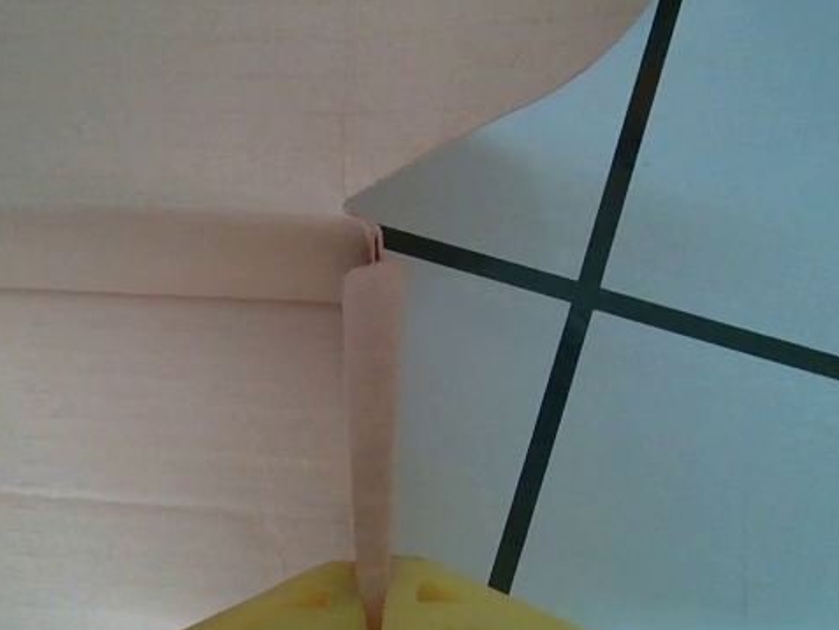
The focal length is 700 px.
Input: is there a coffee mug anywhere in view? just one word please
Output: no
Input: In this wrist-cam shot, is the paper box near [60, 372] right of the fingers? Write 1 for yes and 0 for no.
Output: 0
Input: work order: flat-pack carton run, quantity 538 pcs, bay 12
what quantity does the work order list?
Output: 538 pcs
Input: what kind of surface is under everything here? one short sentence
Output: it's a pale bluish surface with dark crossing lines.
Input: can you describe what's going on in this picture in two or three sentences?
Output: a yellow gripper at the bottom is pinching a narrow flap of tan cardboard. the rest of the folded cardboard fills the left side and stretches across the top. on the right there's a pale bluish surface with dark lines crossing on it.
